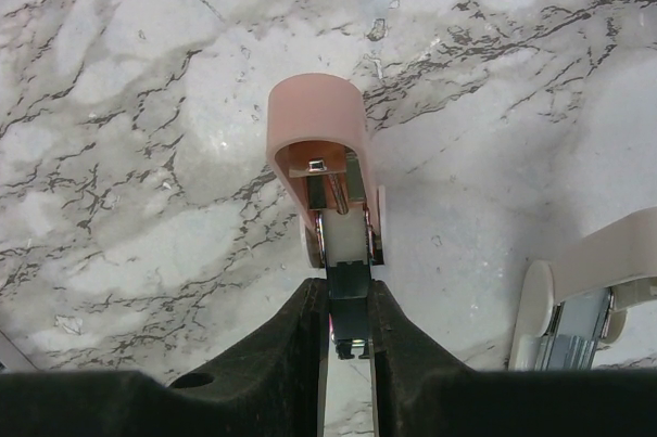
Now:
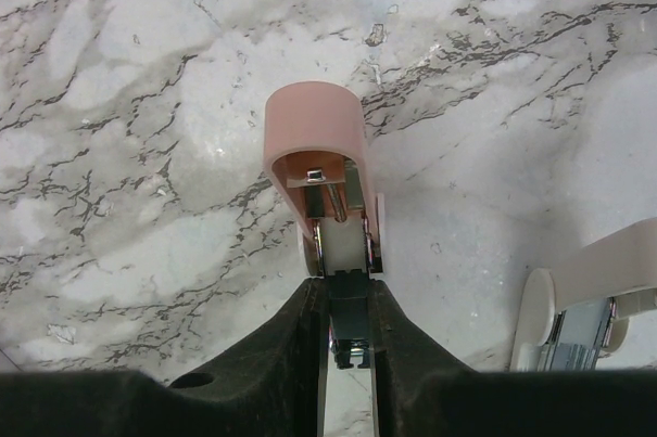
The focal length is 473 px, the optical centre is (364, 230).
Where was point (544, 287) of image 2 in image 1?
[543, 279]
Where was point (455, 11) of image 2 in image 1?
[456, 6]
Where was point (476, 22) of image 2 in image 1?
[476, 16]
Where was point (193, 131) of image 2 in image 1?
[198, 125]
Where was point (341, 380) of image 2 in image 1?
[342, 370]
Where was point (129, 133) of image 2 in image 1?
[135, 127]
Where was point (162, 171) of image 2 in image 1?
[167, 165]
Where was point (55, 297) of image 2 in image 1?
[63, 289]
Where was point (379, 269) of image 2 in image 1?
[380, 261]
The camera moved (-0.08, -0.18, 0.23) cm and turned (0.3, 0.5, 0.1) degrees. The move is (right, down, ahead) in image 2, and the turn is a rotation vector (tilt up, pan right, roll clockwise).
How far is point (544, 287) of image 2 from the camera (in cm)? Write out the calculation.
Same point in image 1: (543, 279)
Lens distortion: small
Corrected for the turn = (543, 279) rotated by (-0.3, -0.5, -0.1) degrees = (538, 281)
Parallax in x = 538 - 544 = -6 px, too small to triangulate
Estimated depth: about 15.3 cm
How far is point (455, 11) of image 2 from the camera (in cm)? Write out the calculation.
Same point in image 1: (456, 6)
Lens distortion: small
Corrected for the turn = (456, 6) rotated by (-0.3, -0.5, -0.1) degrees = (451, 9)
Parallax in x = 451 - 455 = -4 px, too small to triangulate
Estimated depth: about 15.0 cm
